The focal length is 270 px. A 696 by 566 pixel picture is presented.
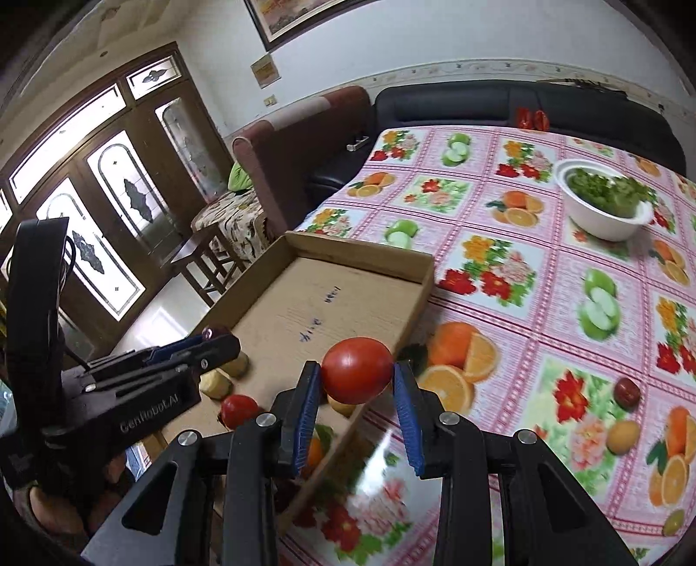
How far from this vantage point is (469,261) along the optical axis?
0.860 ft

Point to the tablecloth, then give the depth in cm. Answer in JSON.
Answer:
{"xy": [544, 279], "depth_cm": 21.4}

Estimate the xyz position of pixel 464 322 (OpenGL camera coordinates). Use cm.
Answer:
(9.5, -2.0, -21.9)

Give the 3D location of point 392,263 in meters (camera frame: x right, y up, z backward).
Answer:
(0.037, 0.036, -0.266)

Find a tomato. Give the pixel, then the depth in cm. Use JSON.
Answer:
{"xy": [357, 370], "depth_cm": 11.5}

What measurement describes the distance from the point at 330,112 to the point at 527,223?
1.45 m

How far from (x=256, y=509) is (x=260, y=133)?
136.1 cm

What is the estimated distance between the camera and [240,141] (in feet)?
3.38

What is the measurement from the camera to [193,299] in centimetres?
200.9

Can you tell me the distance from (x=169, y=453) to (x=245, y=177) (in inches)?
100.40

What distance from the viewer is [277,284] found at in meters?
0.32

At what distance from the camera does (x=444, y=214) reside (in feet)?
1.07

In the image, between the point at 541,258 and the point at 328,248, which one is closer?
the point at 541,258

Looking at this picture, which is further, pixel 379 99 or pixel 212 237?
pixel 212 237

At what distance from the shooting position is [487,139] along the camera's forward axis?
363mm

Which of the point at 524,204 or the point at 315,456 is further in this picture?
the point at 524,204

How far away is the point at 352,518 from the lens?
138mm

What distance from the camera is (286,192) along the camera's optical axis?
128.3 cm

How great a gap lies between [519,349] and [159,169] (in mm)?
3248
